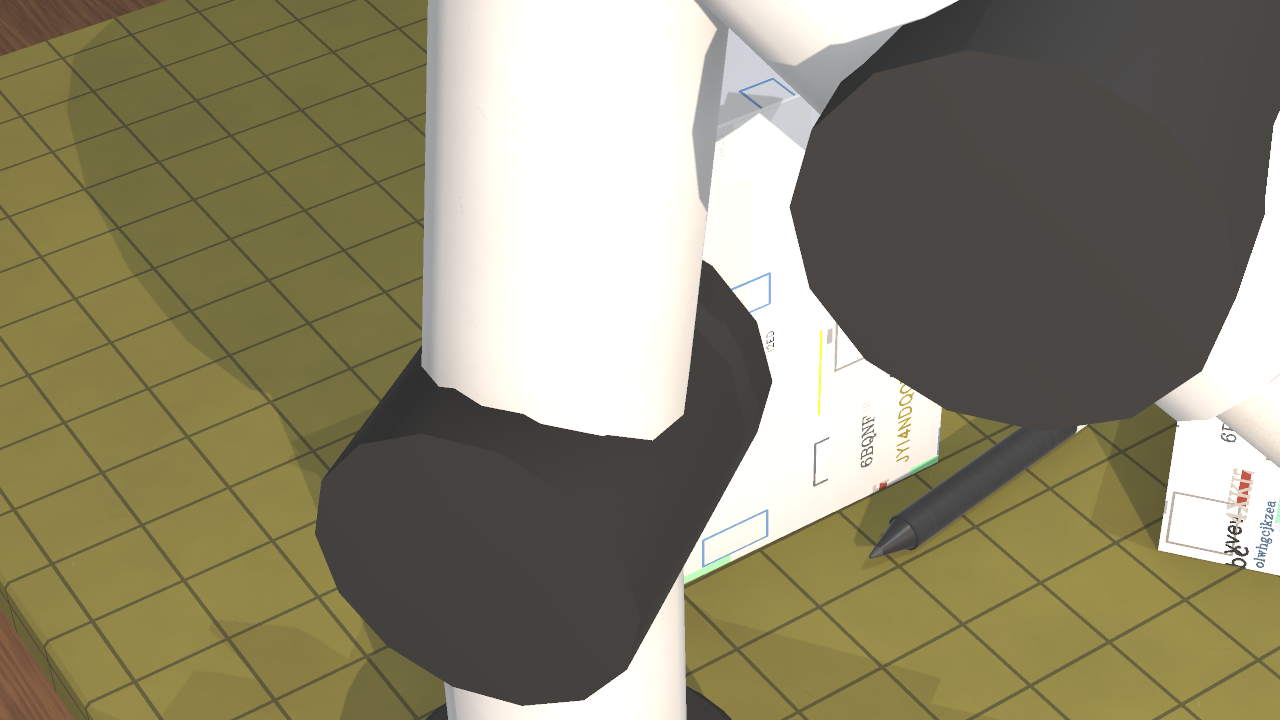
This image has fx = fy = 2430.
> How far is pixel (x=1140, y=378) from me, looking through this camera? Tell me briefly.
The distance from the camera to pixel (x=1140, y=378) is 565 mm.
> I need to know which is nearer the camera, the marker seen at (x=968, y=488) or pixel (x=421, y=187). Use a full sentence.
Checking the marker seen at (x=968, y=488) against pixel (x=421, y=187), the one with less depth is the marker seen at (x=968, y=488).
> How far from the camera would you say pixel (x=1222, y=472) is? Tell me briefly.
From the lens, pixel (x=1222, y=472) is about 955 mm away.
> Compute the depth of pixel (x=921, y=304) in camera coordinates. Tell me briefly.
The depth of pixel (x=921, y=304) is 576 mm.
